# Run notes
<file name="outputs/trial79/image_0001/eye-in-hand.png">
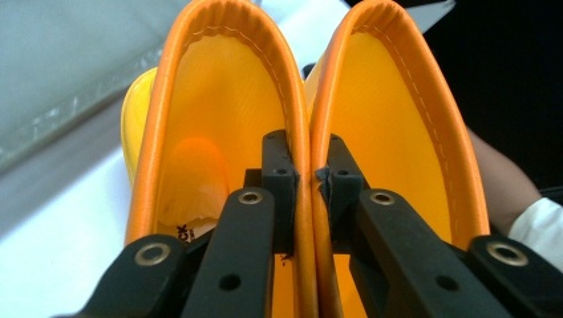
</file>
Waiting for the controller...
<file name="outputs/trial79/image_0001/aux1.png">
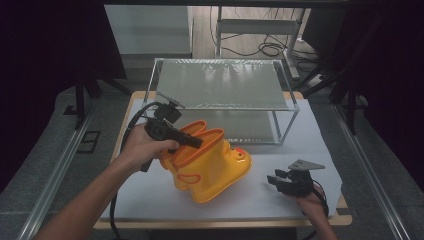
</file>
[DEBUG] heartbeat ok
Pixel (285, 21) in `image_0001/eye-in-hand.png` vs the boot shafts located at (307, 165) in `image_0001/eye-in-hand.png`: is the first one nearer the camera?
no
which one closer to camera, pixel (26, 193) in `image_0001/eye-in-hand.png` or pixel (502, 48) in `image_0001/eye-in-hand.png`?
pixel (26, 193) in `image_0001/eye-in-hand.png`
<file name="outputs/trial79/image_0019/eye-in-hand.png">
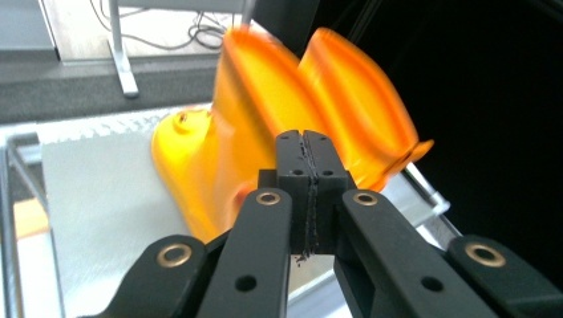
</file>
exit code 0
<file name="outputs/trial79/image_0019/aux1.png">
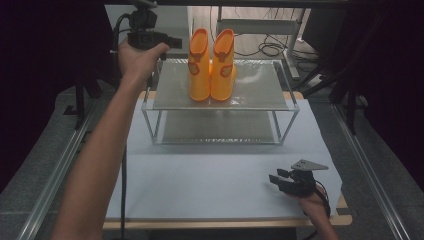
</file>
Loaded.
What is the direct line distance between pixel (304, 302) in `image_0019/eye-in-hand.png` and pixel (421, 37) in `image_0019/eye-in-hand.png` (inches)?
38.9
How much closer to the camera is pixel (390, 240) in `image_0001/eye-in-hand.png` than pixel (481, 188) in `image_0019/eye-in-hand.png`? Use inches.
34.8
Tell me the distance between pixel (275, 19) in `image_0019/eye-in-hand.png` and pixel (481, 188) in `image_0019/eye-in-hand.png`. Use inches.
49.0
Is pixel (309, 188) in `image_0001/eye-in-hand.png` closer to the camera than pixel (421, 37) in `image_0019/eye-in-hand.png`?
yes
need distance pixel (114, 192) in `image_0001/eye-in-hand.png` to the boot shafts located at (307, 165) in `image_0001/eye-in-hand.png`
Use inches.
10.1
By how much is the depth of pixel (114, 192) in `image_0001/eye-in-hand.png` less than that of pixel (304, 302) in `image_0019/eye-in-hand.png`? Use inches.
7.0
